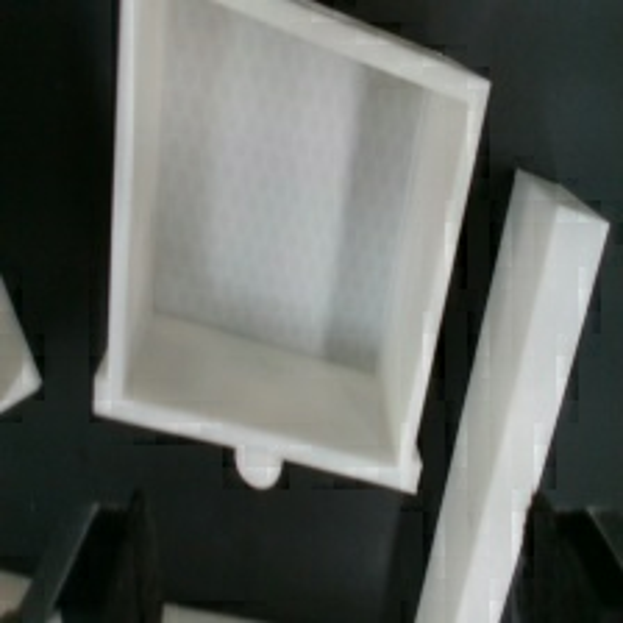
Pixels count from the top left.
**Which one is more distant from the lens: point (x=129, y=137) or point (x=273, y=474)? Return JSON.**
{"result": "point (x=273, y=474)"}

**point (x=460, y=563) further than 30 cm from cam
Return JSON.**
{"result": false}

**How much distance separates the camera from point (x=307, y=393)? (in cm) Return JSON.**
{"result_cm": 17.3}

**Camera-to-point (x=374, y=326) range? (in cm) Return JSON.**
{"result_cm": 19.0}

